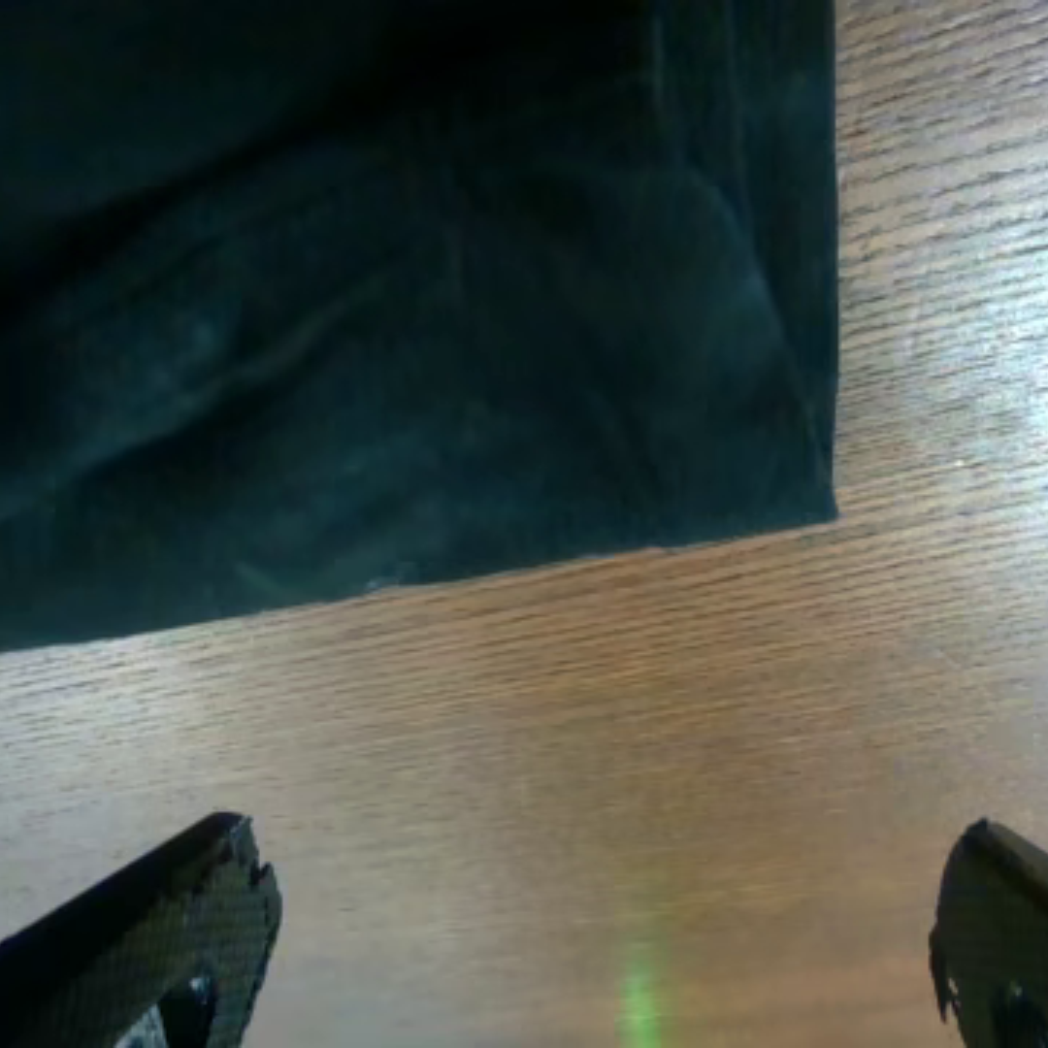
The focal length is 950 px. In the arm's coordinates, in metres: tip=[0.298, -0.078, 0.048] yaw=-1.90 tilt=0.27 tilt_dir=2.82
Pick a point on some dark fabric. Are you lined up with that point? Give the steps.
Dark fabric: at (237, 307)
Where the gripper would land: (606, 549)
Offset right in the picture ~ -0.043 m
Offset up in the picture ~ 0.036 m
Picture right, in the arm's axes = (cos(yaw), sin(yaw)) = (cos(-1.90), sin(-1.90)) = (-0.323, -0.946)
Picture up, in the arm's axes = (-sin(yaw), cos(yaw)) = (0.946, -0.323)
Move = offset right * picture right + offset up * picture up = -0.043 * (-0.323, -0.946) + 0.036 * (0.946, -0.323) = (0.048, 0.029) m
New position = tip + move = (0.298, -0.078) + (0.048, 0.029) = (0.346, -0.049) m
Length of the move = sqrt(0.048**2 + 0.029**2) = 0.056 m
Lined up (within 0.02 m)? 0.056 >= 0.02, so no
